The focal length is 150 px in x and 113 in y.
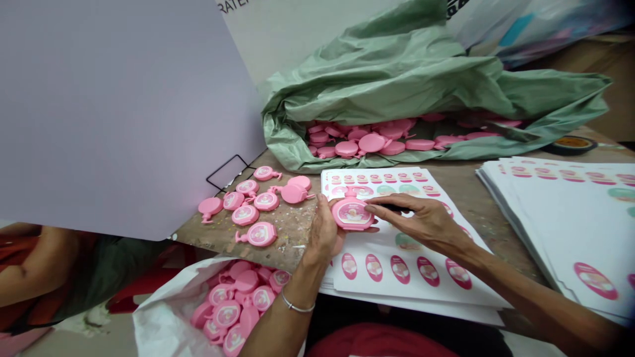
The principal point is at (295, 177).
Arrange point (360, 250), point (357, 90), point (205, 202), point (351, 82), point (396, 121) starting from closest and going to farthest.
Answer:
point (360, 250)
point (357, 90)
point (351, 82)
point (205, 202)
point (396, 121)

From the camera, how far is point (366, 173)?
0.42m

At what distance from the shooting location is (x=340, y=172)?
0.44 metres

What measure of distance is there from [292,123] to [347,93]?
0.20m

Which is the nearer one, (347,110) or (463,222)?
(463,222)

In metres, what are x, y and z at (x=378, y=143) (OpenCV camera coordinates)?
(0.226, -0.121, 0.419)

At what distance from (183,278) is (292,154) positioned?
1.722 feet

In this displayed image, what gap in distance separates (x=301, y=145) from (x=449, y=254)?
1.373 feet

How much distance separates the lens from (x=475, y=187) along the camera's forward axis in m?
0.36

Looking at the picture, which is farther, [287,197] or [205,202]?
[205,202]

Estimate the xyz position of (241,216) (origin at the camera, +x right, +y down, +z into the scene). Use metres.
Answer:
(-0.135, 0.132, 0.391)

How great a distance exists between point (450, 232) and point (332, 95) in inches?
16.01

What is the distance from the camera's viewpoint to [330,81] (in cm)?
38.5

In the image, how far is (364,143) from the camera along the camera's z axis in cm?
43.7

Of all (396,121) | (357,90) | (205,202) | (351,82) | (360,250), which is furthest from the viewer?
(396,121)

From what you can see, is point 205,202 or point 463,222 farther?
point 205,202

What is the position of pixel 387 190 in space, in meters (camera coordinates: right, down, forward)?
(0.220, 0.041, 0.370)

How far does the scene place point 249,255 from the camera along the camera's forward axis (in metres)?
0.34

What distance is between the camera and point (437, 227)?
18.2cm

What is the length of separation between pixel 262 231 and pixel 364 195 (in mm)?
263

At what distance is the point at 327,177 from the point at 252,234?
266mm

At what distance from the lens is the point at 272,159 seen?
1.894 ft

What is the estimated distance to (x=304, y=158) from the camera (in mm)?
455
